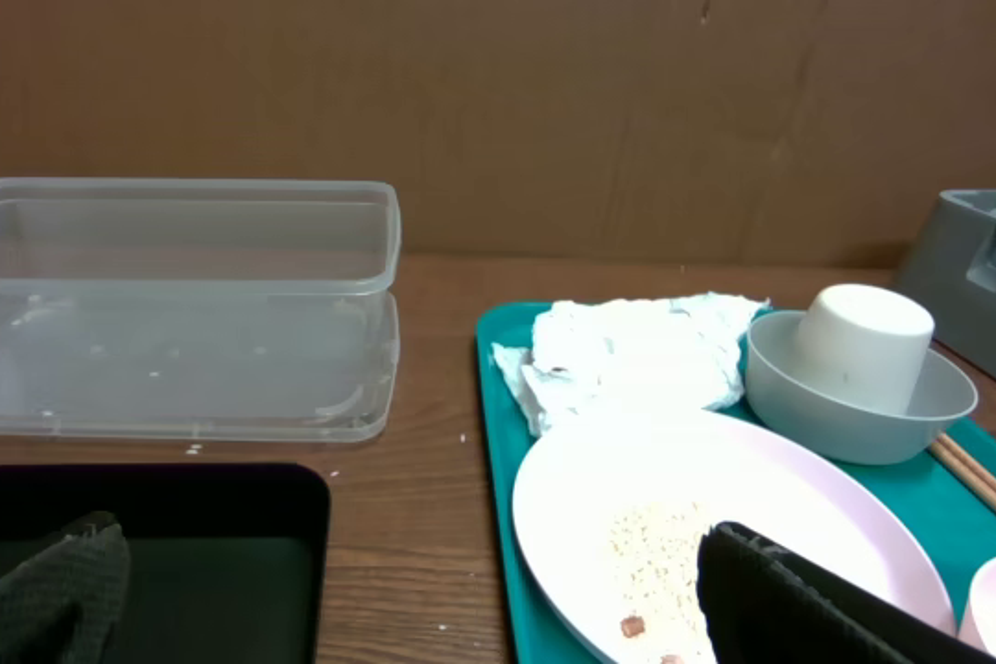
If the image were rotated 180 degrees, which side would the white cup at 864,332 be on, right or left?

Left

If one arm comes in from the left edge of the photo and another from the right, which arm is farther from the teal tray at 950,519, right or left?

Left

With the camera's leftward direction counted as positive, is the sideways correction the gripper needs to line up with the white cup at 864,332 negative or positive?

Negative

